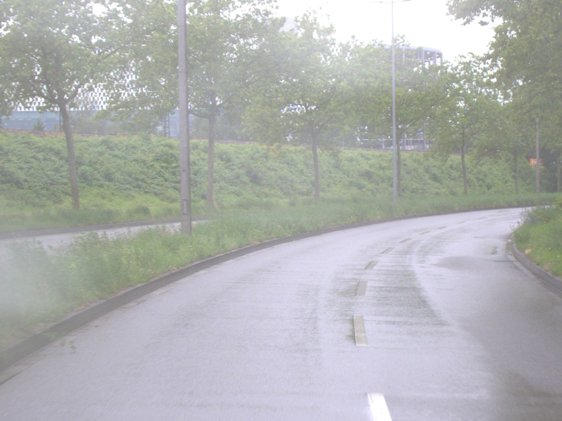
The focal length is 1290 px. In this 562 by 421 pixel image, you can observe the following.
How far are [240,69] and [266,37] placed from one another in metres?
7.06

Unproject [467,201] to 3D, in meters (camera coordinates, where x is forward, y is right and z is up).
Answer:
(70.66, 10.19, 0.46)

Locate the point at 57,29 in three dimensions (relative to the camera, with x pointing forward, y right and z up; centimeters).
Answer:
(4215, -732, 591)

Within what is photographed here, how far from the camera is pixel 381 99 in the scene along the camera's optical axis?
3033 inches

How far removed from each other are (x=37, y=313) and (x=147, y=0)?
116 feet

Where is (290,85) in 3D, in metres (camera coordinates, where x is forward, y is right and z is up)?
(64.64, 0.47, 6.20)

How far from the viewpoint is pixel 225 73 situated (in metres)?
63.0

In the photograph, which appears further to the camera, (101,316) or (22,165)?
(22,165)

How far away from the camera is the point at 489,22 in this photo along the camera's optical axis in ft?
87.2

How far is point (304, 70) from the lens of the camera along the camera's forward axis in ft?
203

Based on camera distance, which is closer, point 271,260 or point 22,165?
point 271,260

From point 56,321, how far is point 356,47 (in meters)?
66.9

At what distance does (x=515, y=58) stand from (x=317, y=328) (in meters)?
33.8

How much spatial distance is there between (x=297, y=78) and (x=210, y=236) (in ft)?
118

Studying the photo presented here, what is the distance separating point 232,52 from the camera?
58.8 meters

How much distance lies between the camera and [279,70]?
64.2 metres

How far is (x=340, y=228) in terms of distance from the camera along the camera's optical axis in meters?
42.8

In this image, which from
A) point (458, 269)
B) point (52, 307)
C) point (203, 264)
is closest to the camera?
point (52, 307)

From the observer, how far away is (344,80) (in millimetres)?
74676

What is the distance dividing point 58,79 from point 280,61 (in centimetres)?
1767

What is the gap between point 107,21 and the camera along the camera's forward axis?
4536cm

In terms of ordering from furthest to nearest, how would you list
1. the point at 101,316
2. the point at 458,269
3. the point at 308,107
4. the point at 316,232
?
the point at 308,107 → the point at 316,232 → the point at 458,269 → the point at 101,316

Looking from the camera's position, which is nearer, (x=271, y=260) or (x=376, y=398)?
(x=376, y=398)
